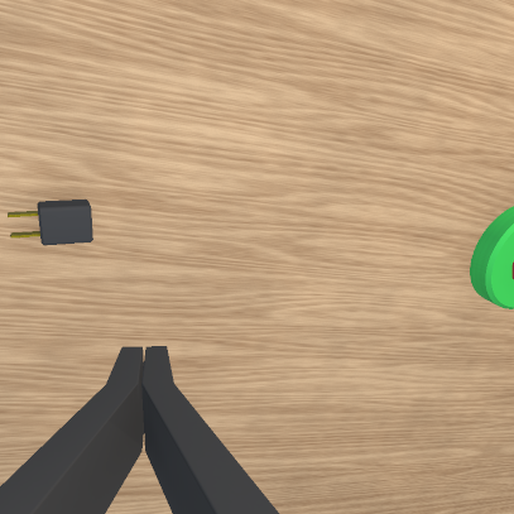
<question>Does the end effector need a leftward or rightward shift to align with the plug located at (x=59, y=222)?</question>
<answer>left</answer>
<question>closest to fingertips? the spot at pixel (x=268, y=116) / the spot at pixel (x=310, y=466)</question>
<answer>spot at pixel (x=268, y=116)</answer>
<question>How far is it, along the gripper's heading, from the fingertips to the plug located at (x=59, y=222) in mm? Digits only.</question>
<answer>180</answer>
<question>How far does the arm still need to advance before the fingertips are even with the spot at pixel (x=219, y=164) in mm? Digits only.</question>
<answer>223</answer>
